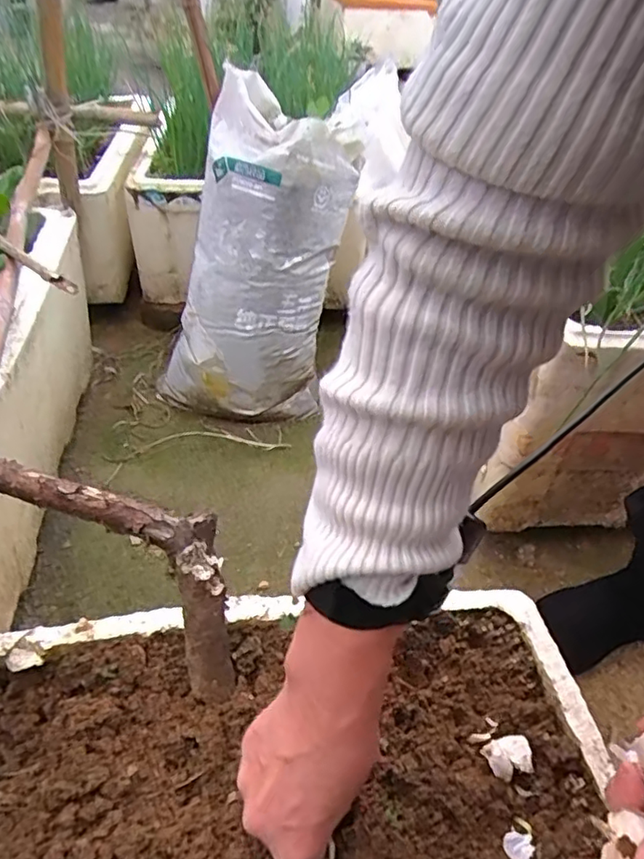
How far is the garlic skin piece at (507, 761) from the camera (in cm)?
39.6
